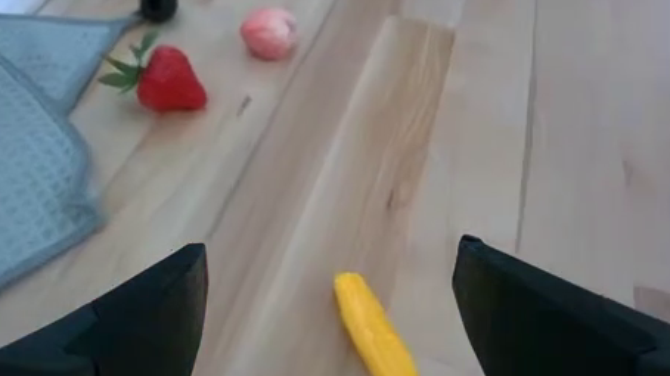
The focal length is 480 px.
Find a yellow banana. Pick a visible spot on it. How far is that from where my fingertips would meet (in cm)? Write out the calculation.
Where the fingertips would meet: pixel (328, 262), depth ≈ 11.0 cm
Yellow banana: pixel (387, 356), depth ≈ 16.2 cm
Forward = object depth − fingertip depth = 16.2 − 11.0 = 5.2 cm
Right of the fingertips ≈ 2.5 cm
Down from the fingertips ≈ 4.1 cm
Distance = √(forward² + right² + down²) = √(5.2² + 2.5² + 4.1²) = 7.1 cm
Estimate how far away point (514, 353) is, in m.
0.082
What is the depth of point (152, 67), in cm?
23.4
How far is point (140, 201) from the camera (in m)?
0.215
